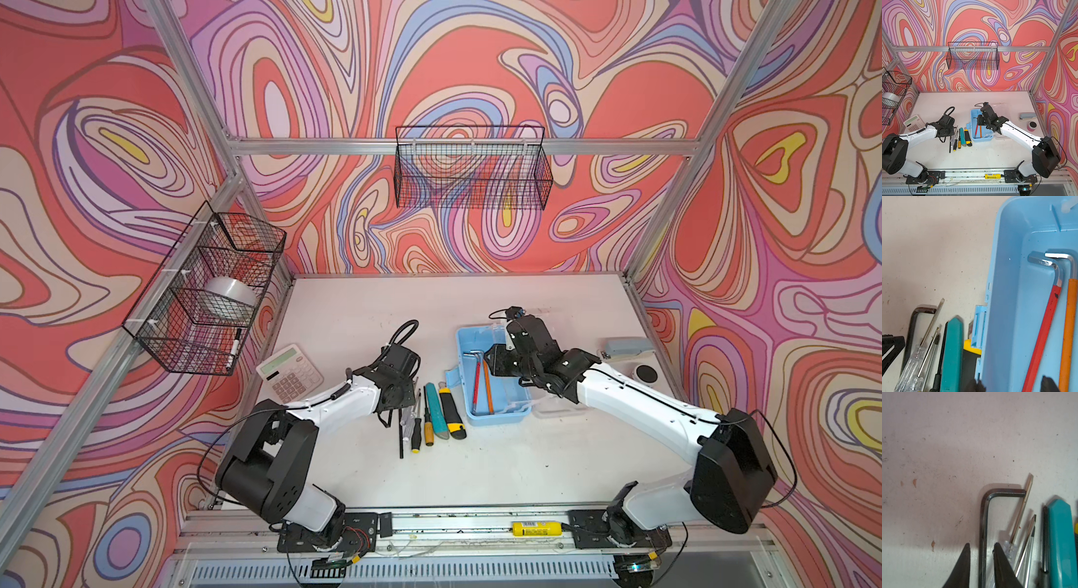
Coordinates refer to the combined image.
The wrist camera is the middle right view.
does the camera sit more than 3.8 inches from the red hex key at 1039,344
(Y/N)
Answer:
Y
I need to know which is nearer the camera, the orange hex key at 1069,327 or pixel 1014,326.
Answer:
The orange hex key at 1069,327 is closest.
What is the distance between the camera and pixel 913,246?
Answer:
It's 383 millimetres away.
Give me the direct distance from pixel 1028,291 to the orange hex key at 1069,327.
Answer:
Just about 65 millimetres.
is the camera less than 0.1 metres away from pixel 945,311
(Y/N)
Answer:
N
